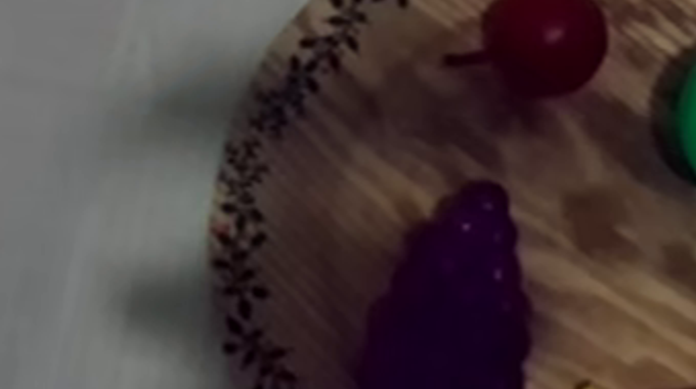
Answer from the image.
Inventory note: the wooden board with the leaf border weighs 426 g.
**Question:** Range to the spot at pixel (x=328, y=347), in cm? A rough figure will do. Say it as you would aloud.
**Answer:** thirty-three centimetres

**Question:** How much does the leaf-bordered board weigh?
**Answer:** The board weighs 426 g.

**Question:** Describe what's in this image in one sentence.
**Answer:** A dim, blurry view of a rounded wooden board with a dark leafy border on a pale surface, holding a shiny purple grape bunch and a round red item with a stem, with part of something green at the right edge.

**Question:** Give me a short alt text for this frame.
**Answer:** Toy-like fruit on a rounded wooden board with a leaf-patterned edge.

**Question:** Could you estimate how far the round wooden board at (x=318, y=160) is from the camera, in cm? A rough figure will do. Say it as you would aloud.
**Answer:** thirty-three centimetres

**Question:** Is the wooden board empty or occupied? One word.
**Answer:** Occupied

